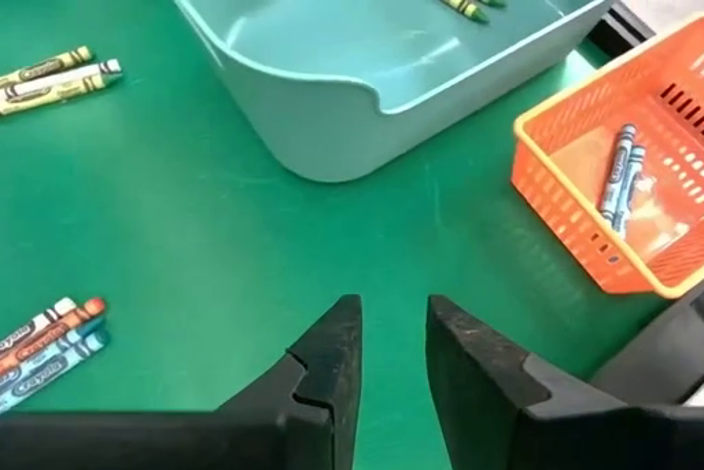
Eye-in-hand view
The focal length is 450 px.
Under 50 cm from my fingertips to the black bin near (x=671, y=353)? Write 1 for yes and 0 for no.
Answer:
1
Under 50 cm from my fingertips to the orange basket near (x=666, y=173)? Write 1 for yes and 0 for no.
Answer:
1
